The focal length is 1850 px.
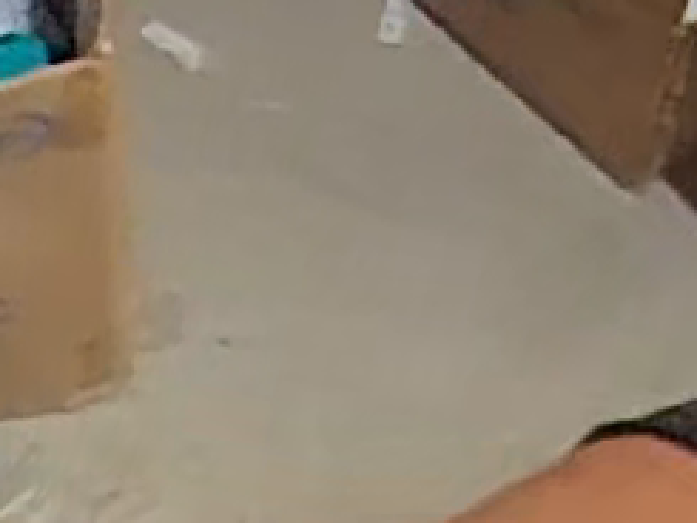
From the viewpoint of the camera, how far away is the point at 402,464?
124.2 cm

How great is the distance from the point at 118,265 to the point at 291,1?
386 mm

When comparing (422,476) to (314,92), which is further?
(314,92)

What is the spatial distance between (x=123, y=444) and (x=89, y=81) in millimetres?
293

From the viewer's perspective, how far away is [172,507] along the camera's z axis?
3.896ft

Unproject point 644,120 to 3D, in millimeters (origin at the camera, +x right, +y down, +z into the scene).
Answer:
(193, -93, 1279)

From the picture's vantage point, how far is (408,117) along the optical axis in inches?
56.62

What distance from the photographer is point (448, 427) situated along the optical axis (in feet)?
4.122

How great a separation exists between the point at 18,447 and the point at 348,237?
26.9 cm

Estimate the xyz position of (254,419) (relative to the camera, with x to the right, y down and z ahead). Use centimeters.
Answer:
(-6.1, 10.3, 121.7)

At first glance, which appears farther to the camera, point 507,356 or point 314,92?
point 314,92

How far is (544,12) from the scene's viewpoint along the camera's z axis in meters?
1.274

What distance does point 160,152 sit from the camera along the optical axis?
138.9cm

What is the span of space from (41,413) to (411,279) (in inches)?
10.51

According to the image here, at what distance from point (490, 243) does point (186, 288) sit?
22.4 cm

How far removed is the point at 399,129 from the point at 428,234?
16.3 centimetres

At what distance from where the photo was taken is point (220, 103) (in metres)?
1.402

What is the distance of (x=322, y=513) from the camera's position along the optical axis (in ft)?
3.996

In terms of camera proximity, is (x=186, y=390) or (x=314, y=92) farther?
(x=314, y=92)

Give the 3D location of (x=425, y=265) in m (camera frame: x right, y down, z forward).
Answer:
(0.051, 0.003, 1.278)

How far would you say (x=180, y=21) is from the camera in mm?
1413
